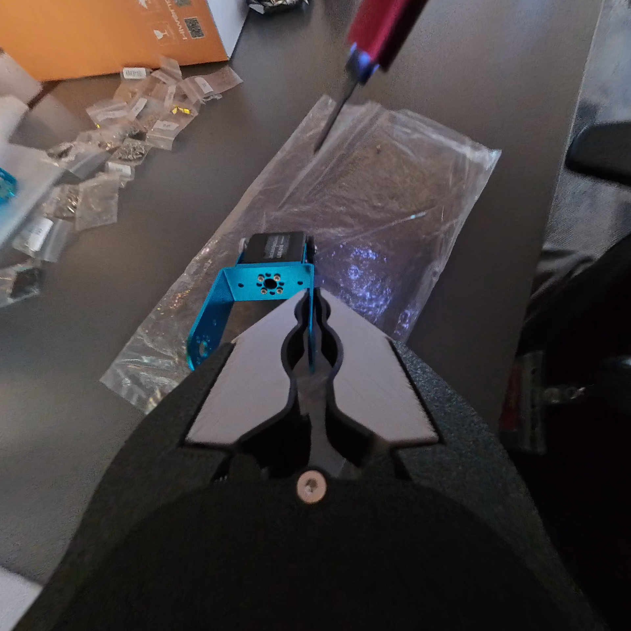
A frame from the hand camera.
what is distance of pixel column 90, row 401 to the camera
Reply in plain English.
From the lens, pixel column 90, row 401 is about 187 mm away.
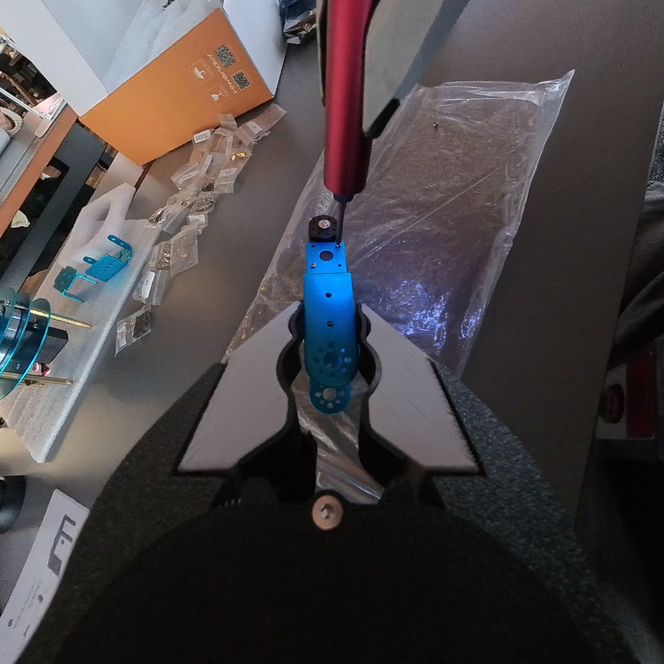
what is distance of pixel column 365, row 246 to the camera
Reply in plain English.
From the lens, pixel column 365, row 246 is about 211 mm away.
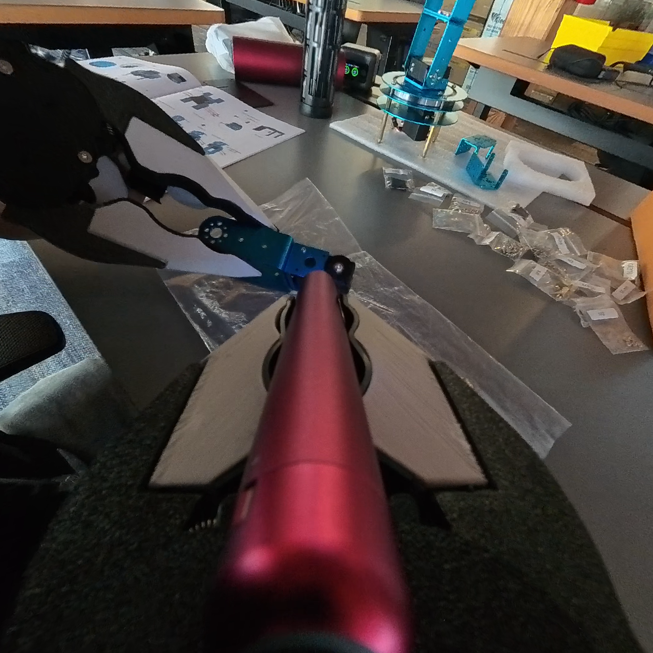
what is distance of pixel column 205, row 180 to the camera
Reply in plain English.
From the lens, pixel column 205, row 180 is about 197 mm away.
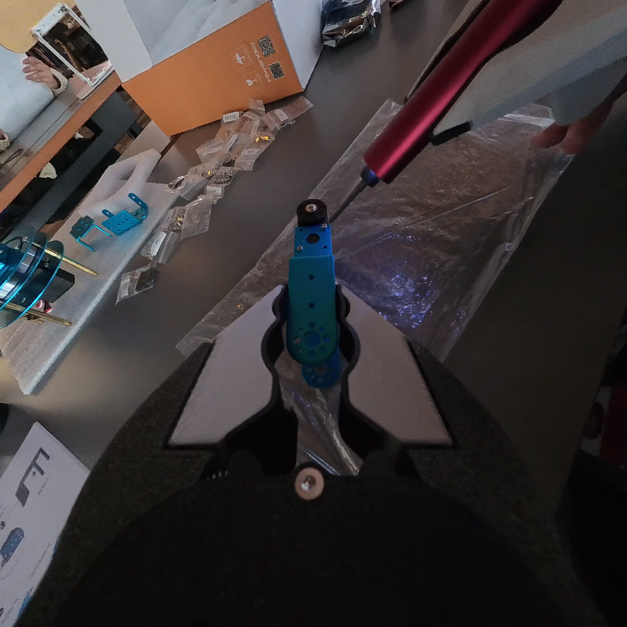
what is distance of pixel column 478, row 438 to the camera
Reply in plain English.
From the lens, pixel column 478, row 438 is about 64 mm away.
